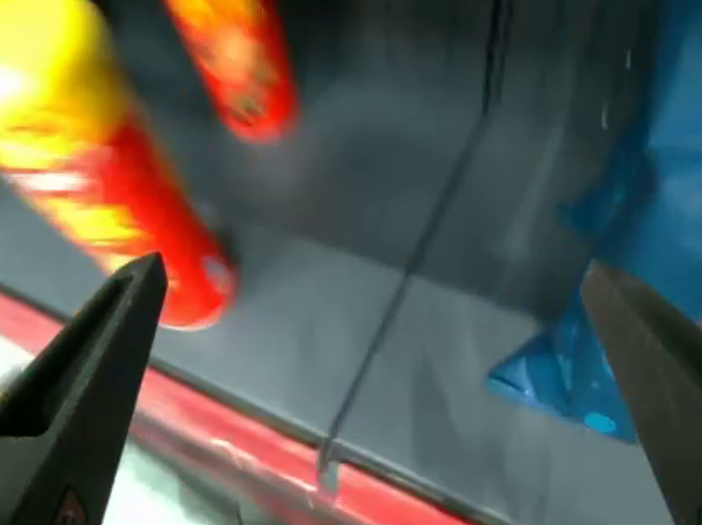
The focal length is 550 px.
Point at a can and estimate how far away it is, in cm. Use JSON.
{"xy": [229, 24], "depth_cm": 35.2}
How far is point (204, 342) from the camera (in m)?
0.370
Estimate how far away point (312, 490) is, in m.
0.343
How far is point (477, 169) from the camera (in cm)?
40.4
